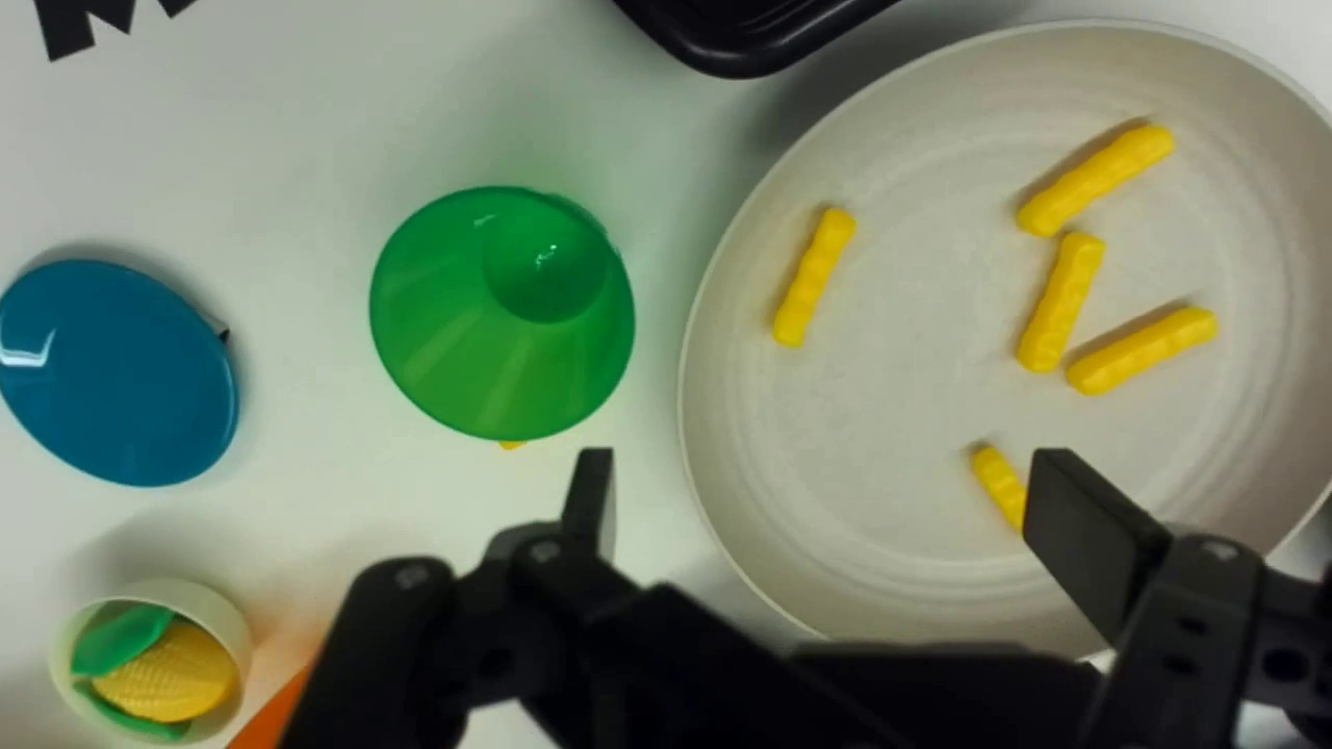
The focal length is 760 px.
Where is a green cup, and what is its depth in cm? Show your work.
Location: (500, 343)
Opposite edges: (372, 340), (630, 288)
Size in pixels = sqrt((630 - 372)**2 + (340 - 288)**2) = 263 px
Actual size ~ 9.4 cm
Distance = focal length * actual size / size in pixels = 760 * 9.4 / 263 = 27.2 cm
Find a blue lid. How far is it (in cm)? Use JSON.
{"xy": [114, 376], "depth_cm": 30.6}
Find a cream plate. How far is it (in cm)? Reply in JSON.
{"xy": [904, 354], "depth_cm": 30.3}
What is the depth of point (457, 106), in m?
0.273
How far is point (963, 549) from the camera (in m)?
0.335
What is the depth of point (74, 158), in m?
0.282
